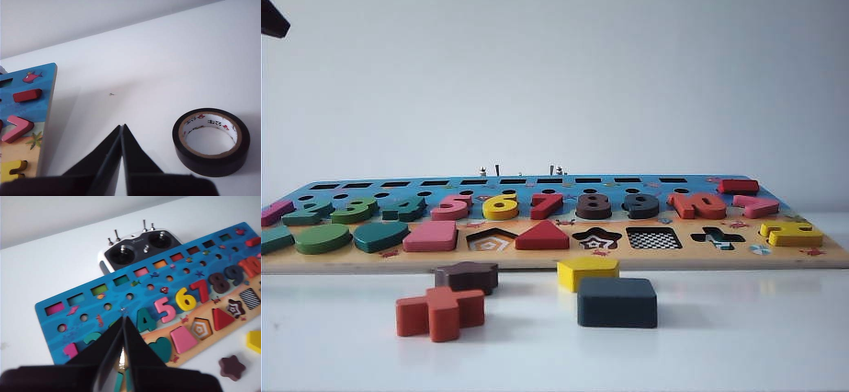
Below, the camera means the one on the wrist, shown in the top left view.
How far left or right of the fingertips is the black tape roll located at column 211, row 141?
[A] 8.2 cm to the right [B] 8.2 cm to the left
[A] 8.2 cm to the right
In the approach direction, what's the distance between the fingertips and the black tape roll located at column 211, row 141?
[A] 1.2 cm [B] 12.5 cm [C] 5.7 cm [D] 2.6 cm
[D] 2.6 cm
